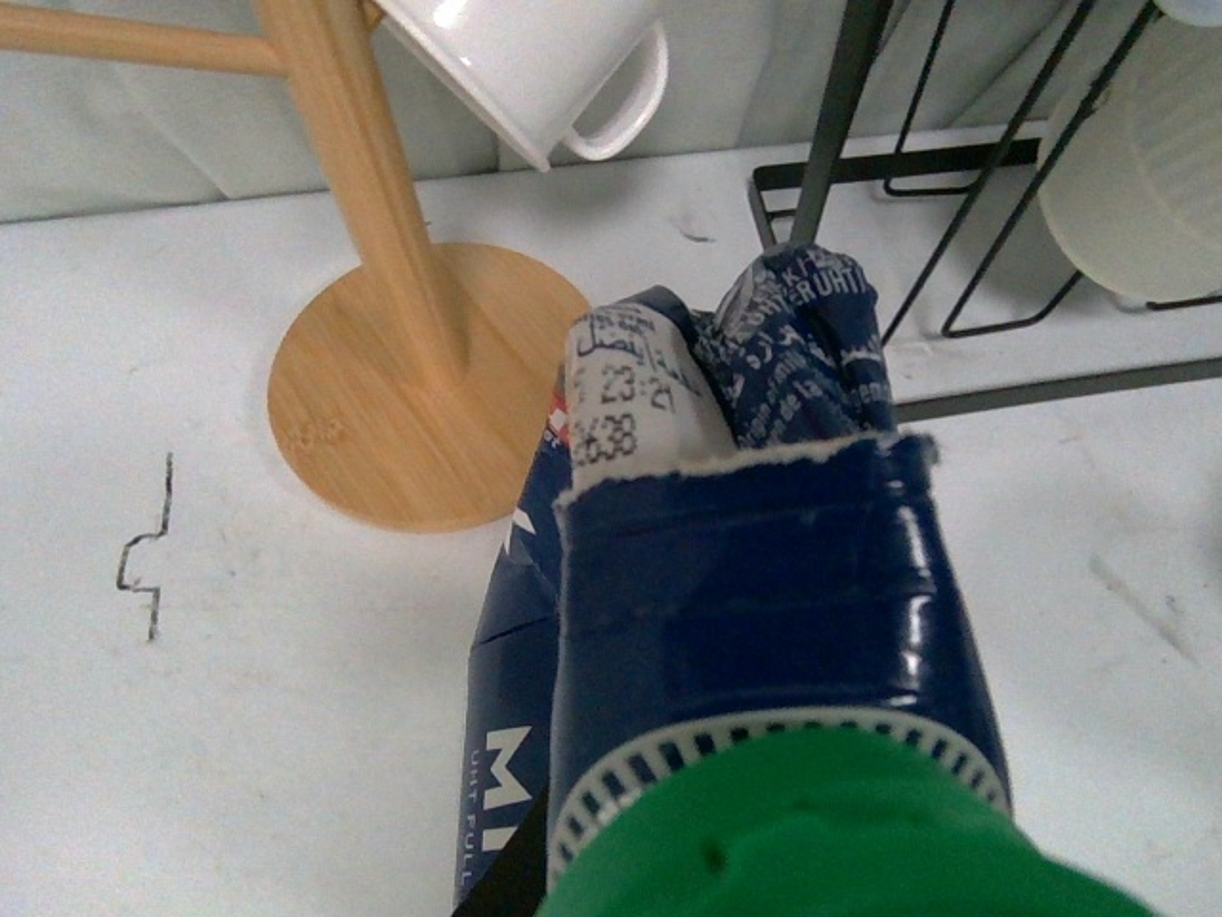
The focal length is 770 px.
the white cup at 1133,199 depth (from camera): 20.6 cm
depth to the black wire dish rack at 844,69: 22.1 cm
